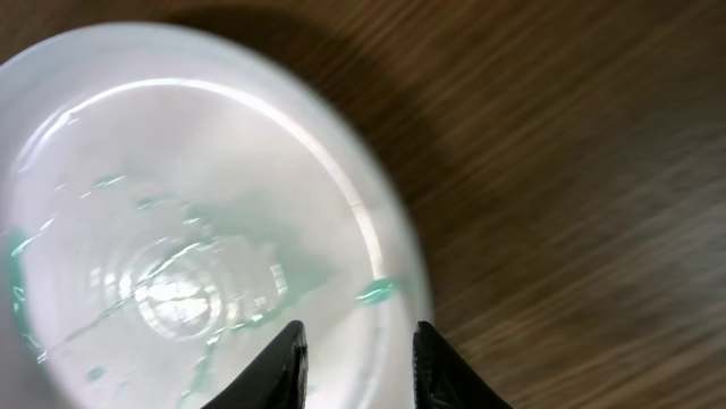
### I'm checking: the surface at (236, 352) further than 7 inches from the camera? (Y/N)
N

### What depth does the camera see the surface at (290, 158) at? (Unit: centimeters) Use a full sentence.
The surface at (290, 158) has a depth from the camera of 12 centimeters.

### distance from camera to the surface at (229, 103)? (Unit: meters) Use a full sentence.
Along the camera's viewing axis, the surface at (229, 103) is 0.12 meters out.

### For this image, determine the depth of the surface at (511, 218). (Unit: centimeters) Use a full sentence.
Measured from the camera, the surface at (511, 218) is 12 centimeters away.

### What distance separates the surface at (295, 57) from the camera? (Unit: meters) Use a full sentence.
From where the picture was taken, the surface at (295, 57) is about 0.12 meters away.

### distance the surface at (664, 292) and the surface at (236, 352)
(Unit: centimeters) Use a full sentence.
The actual distance between the surface at (664, 292) and the surface at (236, 352) is close to 14 centimeters.

